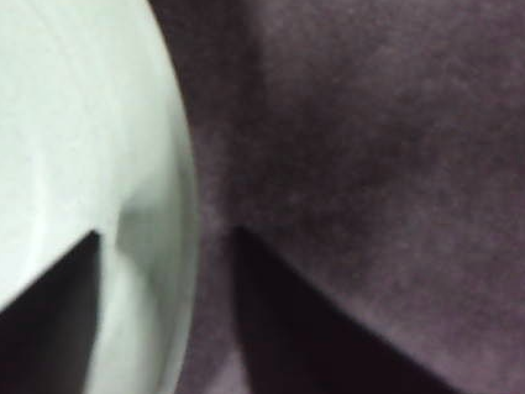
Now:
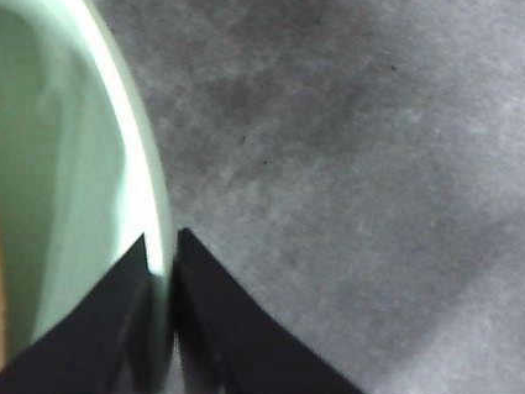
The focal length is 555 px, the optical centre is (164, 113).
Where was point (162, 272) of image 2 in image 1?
moved
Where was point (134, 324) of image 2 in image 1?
on the gripper
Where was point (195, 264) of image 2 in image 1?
on the gripper
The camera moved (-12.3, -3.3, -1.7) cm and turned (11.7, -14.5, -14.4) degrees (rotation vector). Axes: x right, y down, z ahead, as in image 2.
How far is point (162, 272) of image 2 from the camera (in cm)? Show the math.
Match in image 1: it moved, so can't triangulate
Depth ≈ 10.0 cm
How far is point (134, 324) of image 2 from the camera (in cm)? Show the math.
Match in image 1: it moves with the camera, so can't triangulate
Depth ≈ 8.6 cm
